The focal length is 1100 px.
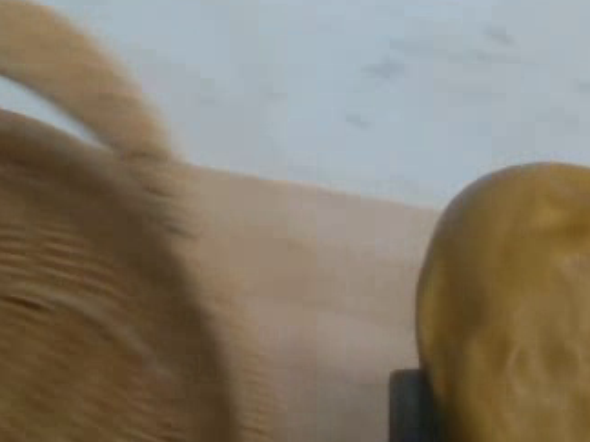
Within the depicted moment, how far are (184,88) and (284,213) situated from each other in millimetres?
73

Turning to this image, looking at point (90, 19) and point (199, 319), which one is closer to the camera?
point (199, 319)

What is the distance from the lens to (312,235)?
41.3 cm

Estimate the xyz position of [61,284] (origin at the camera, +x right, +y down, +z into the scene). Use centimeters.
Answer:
(-7.8, 2.1, 37.7)

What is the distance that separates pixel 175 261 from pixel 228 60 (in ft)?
0.418

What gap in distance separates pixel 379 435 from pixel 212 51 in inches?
6.81

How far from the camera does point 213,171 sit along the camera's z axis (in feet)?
1.414

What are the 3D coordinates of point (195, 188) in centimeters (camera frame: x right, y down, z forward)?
(-3.8, -1.3, 42.9)

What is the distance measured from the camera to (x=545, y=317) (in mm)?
158

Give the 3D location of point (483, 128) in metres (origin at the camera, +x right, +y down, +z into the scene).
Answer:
(0.072, -0.036, 0.417)

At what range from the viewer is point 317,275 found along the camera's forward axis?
16.04 inches

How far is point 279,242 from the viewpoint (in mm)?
415

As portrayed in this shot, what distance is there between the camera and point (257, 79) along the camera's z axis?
44.5 cm

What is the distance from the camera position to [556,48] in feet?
1.380

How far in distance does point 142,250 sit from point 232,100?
0.106 metres

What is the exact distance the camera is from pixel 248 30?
453 millimetres

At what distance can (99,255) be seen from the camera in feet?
1.212

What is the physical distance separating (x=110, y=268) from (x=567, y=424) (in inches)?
9.33
